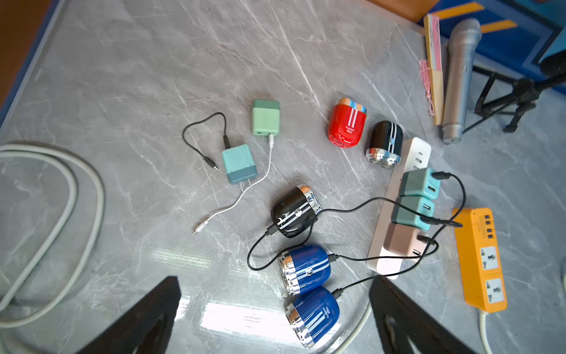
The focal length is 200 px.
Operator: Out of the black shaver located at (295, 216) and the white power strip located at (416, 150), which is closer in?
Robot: The black shaver
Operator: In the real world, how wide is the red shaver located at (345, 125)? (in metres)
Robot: 0.056 metres
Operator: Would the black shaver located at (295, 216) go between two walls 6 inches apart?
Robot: Yes
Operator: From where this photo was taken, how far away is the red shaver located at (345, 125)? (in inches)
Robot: 12.2 inches
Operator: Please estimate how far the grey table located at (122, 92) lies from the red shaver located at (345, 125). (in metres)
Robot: 0.331 metres
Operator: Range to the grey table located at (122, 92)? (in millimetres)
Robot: 281 millimetres
